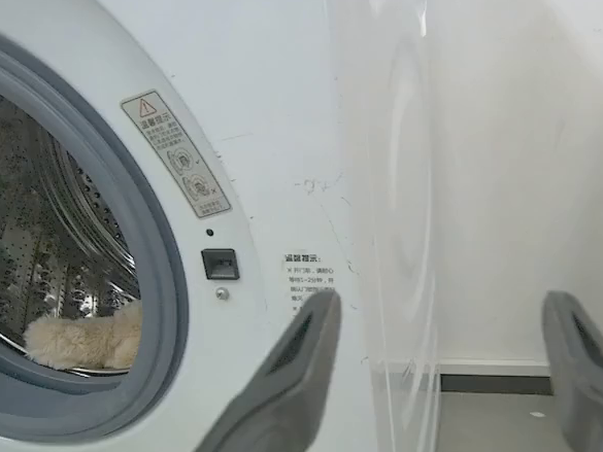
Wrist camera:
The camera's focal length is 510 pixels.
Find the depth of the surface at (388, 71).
About 41.9 cm from the camera.

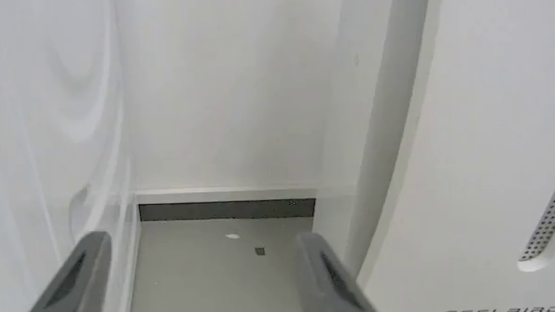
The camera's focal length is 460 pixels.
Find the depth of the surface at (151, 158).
About 84.1 cm from the camera.

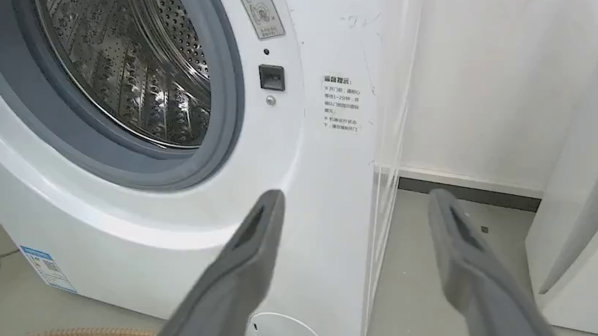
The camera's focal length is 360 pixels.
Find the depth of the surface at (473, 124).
About 80.2 cm from the camera.

